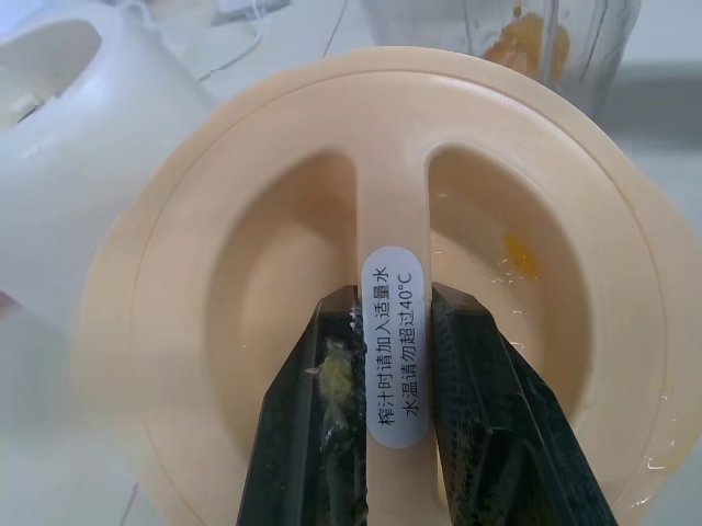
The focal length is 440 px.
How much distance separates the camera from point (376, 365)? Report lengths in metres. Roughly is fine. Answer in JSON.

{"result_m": 0.09}

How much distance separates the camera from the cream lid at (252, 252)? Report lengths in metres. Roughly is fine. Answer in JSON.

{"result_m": 0.11}

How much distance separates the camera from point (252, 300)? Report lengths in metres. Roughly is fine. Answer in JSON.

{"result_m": 0.11}

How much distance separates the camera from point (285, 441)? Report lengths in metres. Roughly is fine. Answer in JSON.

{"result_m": 0.06}

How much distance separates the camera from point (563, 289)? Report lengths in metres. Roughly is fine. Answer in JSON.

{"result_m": 0.10}

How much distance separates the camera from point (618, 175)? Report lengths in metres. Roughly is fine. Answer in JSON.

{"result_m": 0.10}

